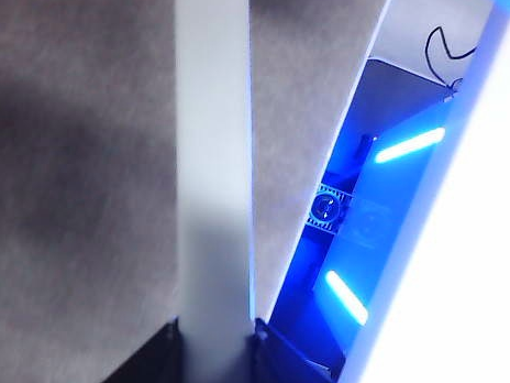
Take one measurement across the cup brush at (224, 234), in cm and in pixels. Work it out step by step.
True size ≈ 1.7 cm
Edge pixels: (177, 234), (252, 234)
Apparent size = 252 − 177 = 75 px
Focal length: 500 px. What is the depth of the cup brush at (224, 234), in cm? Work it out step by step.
Distance from the camera = focal length × true size ÷ apparent size = 500 × 1.7 ÷ 75 = 11.3 cm
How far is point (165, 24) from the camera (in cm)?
21.1
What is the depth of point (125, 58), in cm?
21.1
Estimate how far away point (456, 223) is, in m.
0.225
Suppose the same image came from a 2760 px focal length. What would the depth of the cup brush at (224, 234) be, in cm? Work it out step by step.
Distance from the camera = focal length × true size ÷ apparent size = 2760 × 1.7 ÷ 75 = 62.6 cm
